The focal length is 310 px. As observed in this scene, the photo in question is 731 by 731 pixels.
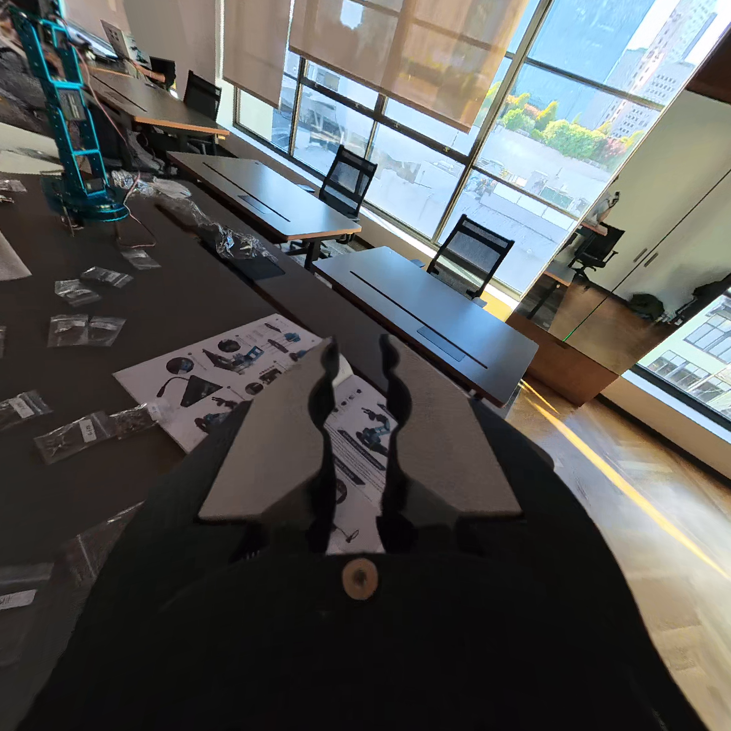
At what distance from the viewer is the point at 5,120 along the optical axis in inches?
119.30

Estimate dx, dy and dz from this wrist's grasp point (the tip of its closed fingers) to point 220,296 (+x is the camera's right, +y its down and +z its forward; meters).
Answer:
(-0.281, -0.123, 0.446)

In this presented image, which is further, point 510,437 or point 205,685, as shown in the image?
point 510,437

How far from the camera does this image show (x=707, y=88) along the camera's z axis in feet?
5.578

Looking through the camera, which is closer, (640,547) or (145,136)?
(640,547)

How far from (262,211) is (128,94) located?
6.113ft

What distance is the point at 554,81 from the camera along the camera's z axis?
248.5 centimetres

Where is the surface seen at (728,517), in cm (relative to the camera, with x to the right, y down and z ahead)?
(275.0, 114.8, 232.1)

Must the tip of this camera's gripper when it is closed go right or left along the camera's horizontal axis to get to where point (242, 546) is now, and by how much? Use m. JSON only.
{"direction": "left", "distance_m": 0.022}

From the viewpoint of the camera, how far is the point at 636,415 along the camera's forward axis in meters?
2.773

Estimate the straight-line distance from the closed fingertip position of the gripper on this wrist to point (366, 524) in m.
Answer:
0.306

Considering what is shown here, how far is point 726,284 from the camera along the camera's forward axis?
75.50 inches

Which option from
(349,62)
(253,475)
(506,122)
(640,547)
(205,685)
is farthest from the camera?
(349,62)

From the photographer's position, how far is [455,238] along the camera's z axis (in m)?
2.314

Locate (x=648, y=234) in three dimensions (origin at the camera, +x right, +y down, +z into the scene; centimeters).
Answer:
(188.5, -87.2, 204.0)

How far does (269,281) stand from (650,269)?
2623 millimetres

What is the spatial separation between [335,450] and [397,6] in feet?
13.875

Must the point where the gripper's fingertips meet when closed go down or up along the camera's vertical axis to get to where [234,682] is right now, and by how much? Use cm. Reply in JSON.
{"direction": "down", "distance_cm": 5.5}

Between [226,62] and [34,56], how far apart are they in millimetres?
5203

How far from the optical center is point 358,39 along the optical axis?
123.83 inches

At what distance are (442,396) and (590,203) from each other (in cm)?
351.6

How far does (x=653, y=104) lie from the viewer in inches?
87.88

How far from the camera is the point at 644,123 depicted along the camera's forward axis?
2296mm

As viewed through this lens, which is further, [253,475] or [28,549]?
[28,549]

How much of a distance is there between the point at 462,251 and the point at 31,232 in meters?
2.288

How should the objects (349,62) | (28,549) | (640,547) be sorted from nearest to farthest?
(28,549) < (640,547) < (349,62)

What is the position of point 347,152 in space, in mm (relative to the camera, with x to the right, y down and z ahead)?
(-155, -1820, 2621)
